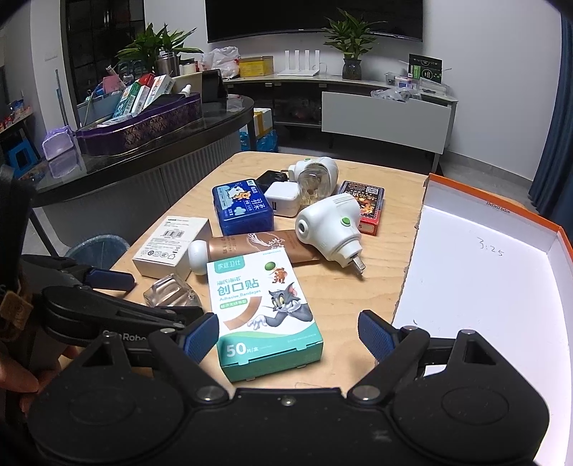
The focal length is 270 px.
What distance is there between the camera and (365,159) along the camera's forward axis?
136.8cm

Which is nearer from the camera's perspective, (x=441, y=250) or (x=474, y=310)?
(x=474, y=310)

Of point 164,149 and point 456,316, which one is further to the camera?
point 164,149

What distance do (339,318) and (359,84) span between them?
4.095 feet

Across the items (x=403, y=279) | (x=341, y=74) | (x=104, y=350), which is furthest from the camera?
(x=341, y=74)

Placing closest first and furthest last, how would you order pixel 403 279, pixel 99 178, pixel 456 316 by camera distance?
pixel 456 316
pixel 403 279
pixel 99 178

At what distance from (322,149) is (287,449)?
1.584 meters

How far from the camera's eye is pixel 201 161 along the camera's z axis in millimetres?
557

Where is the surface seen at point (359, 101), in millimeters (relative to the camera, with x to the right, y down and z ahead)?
(319, -679, 1046)

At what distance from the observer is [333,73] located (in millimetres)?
1341

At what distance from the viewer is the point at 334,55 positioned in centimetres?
125.3

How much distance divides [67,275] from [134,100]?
1.893 ft

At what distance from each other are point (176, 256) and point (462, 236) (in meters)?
0.331

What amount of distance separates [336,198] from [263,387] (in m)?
0.182

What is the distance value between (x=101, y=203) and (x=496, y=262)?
0.673 m

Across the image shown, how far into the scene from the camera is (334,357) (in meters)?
0.189

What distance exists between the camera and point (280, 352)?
163 mm

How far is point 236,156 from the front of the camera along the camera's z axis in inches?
19.29

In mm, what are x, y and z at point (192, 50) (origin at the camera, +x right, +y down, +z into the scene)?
(-309, -646, 637)

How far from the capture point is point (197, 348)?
100mm

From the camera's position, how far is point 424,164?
1.330 m

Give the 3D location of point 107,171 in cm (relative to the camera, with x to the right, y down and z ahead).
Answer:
(-30.7, -13.6, 36.2)

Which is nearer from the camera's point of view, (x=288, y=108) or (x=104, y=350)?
(x=104, y=350)
